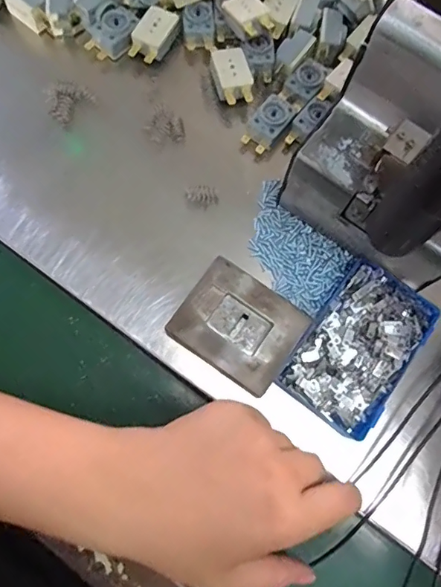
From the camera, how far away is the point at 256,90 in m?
0.400

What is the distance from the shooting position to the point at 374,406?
0.327 m

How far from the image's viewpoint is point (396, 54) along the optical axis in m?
0.263

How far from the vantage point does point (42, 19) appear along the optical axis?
0.393 m

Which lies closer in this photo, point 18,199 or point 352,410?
point 352,410

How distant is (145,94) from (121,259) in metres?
0.148

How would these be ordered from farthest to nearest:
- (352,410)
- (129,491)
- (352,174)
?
(352,410) > (352,174) > (129,491)

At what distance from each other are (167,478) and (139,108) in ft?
0.933

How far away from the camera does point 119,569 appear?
1.067ft

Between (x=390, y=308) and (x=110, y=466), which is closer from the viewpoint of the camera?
(x=110, y=466)

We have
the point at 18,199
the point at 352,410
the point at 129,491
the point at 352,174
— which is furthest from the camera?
the point at 18,199

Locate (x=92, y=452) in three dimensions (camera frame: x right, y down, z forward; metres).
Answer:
(-0.068, 0.084, 0.260)

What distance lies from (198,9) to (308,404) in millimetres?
335

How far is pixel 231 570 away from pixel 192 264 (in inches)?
7.73

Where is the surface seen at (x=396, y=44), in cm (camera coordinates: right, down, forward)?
(9.8, -13.9, 25.9)

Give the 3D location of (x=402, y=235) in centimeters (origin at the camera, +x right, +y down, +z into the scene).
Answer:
(10.1, -3.3, 26.3)

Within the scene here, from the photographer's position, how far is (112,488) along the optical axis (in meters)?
0.248

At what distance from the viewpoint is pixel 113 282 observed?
0.355 metres

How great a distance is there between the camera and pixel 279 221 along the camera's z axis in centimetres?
36.8

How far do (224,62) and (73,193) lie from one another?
0.162 metres

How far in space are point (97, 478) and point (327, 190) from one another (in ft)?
0.718

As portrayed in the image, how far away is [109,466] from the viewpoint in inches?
9.97

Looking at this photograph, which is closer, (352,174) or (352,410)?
(352,174)
